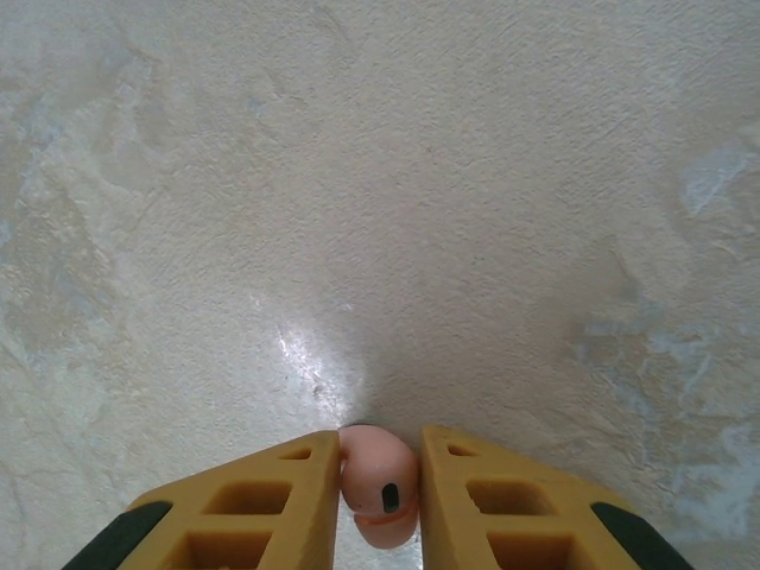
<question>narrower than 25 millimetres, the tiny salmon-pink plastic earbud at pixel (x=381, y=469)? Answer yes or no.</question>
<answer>yes</answer>
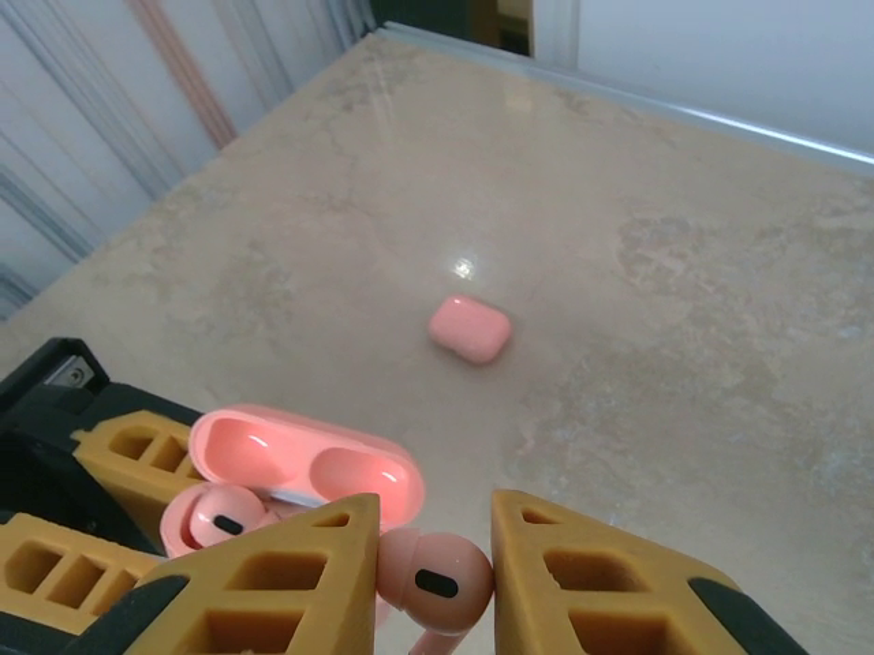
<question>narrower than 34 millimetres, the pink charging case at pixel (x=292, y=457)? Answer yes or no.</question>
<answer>yes</answer>
